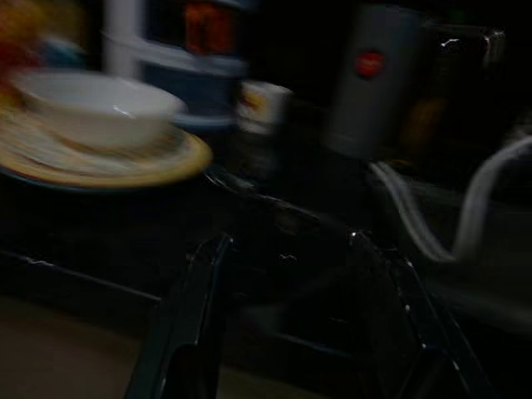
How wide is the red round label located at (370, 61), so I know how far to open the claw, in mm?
Maybe 43 millimeters.
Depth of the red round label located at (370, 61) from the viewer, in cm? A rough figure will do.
Estimated at 53 centimeters.
